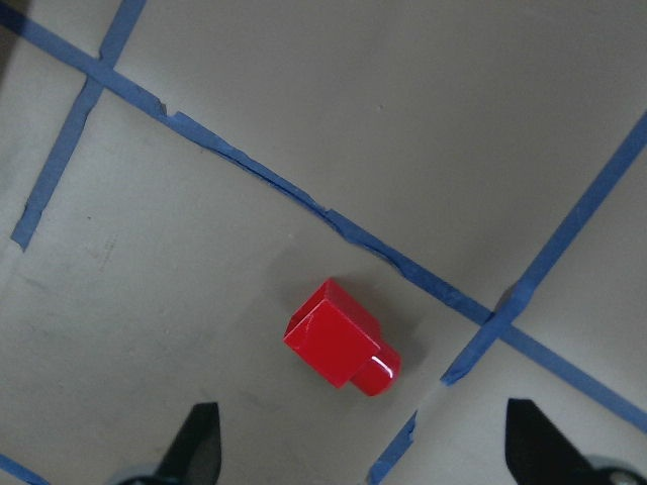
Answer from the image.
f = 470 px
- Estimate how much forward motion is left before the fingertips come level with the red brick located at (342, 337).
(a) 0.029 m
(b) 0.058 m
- (b) 0.058 m
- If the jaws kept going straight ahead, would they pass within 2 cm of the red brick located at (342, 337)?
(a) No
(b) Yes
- (b) Yes
